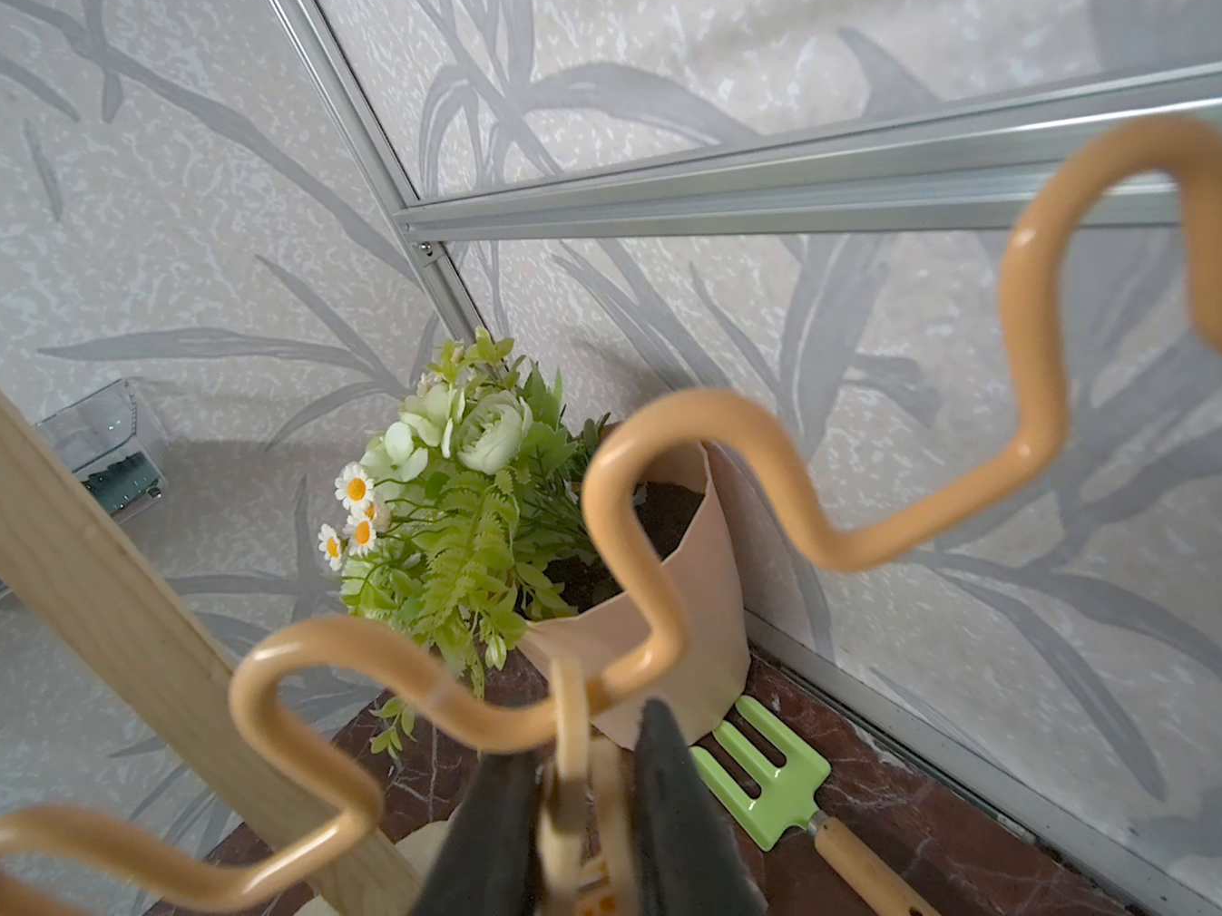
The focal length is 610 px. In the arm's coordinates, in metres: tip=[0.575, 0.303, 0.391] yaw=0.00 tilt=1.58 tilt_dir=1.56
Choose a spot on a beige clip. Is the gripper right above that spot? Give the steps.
Beige clip: pixel (569, 761)
Where the gripper would land: (584, 724)
Gap right in the picture: about 0.004 m
Gap up in the picture: about -0.014 m
Picture right, in the arm's axes = (cos(yaw), sin(yaw)) = (cos(0.00), sin(0.00)) = (1.000, 0.000)
Picture up, in the arm's axes = (-sin(yaw), cos(yaw)) = (0.000, 1.000)
Move = gap right * picture right + gap up * picture up = 0.004 * (1.000, 0.000) + (-0.014) * (0.000, 1.000) = (0.004, -0.014) m
New position = tip + move = (0.575, 0.303) + (0.004, -0.014) = (0.579, 0.289) m
Length of the move = sqrt(0.004^2 + (-0.014)^2) = 0.015 m
Lined up (within 0.02 m)? 0.015 < 0.02, so yes
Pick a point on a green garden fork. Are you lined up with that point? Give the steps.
Green garden fork: pixel (762, 774)
Where the gripper would land: (584, 724)
Gap right in the picture: about -0.021 m (measured parallel to the ground, though from here the point appears right of the landing spot)
Gap up in the picture: about 0.214 m (measured parallel to the ground, though from here the point appears below the landing spot)
Picture right, in the arm's axes = (cos(yaw), sin(yaw)) = (cos(0.00), sin(0.00)) = (1.000, 0.000)
Picture up, in the arm's axes = (-sin(yaw), cos(yaw)) = (0.000, 1.000)
Move = gap right * picture right + gap up * picture up = -0.021 * (1.000, 0.000) + 0.214 * (0.000, 1.000) = (-0.021, 0.214) m
New position = tip + move = (0.575, 0.303) + (-0.021, 0.214) = (0.554, 0.517) m
Length of the move = sqrt((-0.021)^2 + 0.214^2) = 0.215 m
Lined up (within 0.02 m)? 0.215 >= 0.02, so no
